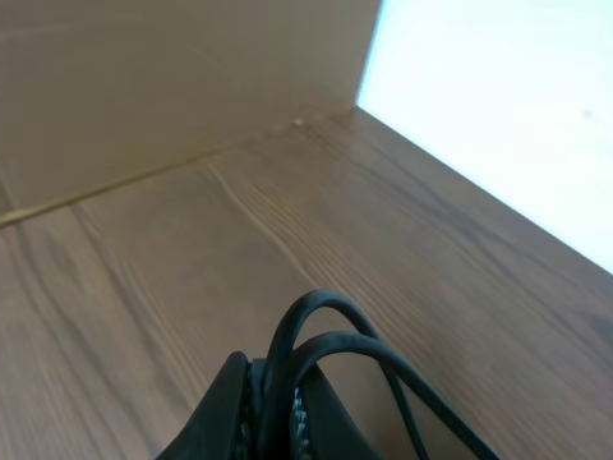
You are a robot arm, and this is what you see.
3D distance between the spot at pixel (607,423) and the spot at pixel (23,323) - 0.600 metres.
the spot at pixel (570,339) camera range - 0.502 metres.
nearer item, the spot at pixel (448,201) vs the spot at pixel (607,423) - The spot at pixel (607,423).
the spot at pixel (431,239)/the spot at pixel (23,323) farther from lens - The spot at pixel (431,239).
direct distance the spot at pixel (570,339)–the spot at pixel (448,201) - 0.241 metres.
